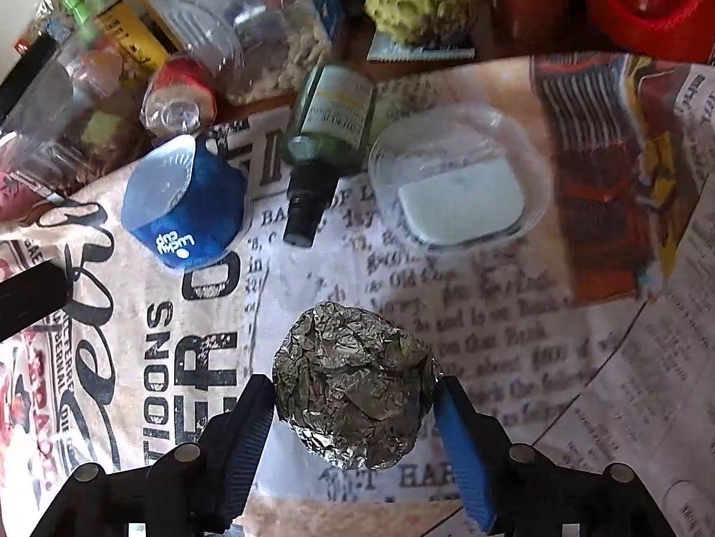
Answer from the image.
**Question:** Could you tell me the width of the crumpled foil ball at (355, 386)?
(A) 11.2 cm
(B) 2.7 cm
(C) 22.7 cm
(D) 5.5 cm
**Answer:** D

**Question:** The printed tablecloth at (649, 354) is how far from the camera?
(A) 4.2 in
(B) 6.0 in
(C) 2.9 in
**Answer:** A

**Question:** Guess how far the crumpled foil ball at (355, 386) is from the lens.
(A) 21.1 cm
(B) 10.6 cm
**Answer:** B

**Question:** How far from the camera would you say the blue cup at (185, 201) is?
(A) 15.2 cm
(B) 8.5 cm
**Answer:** A

